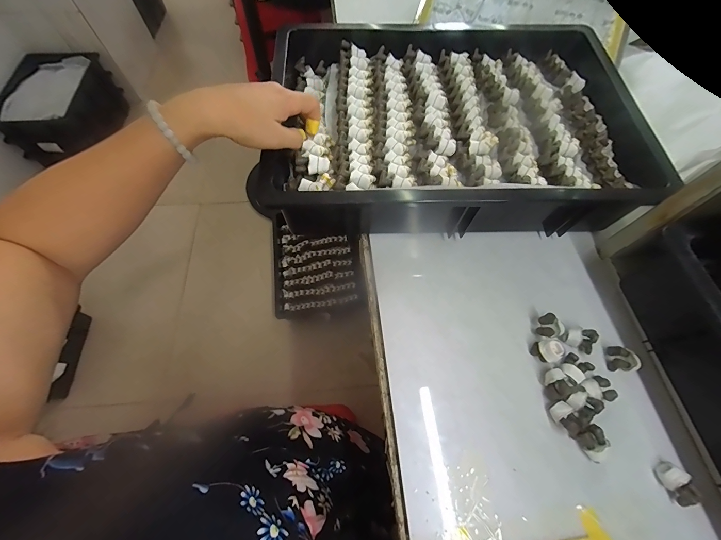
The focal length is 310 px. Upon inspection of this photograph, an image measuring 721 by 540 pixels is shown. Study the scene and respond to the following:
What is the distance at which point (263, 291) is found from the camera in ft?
3.839

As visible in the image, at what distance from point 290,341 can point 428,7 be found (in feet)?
3.211

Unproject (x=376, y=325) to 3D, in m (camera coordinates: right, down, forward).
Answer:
(0.019, 0.064, 0.356)

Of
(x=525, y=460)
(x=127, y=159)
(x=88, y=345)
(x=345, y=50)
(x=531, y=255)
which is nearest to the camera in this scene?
(x=127, y=159)

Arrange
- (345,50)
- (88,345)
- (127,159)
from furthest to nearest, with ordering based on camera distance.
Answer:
(88,345) > (345,50) > (127,159)

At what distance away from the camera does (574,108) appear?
1.343ft

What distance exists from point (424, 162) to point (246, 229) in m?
1.030

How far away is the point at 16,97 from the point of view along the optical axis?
147.9 centimetres

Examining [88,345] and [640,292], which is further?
[88,345]

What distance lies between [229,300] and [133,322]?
427mm

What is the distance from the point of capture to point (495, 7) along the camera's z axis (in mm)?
570

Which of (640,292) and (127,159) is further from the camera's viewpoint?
(640,292)

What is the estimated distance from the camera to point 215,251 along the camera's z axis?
119.9cm

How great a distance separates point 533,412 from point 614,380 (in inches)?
3.78

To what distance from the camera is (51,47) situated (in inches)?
51.35

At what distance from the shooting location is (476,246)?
1.306 feet

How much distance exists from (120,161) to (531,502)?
0.476 m

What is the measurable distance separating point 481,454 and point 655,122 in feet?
1.817

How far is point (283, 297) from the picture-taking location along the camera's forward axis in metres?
1.171

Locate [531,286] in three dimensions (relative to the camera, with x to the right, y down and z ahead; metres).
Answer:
(0.210, 0.020, 0.379)

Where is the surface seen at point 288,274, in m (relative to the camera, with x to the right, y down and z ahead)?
(-0.282, 0.019, 1.205)

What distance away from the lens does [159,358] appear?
1029 millimetres

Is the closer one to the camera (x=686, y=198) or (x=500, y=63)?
(x=686, y=198)
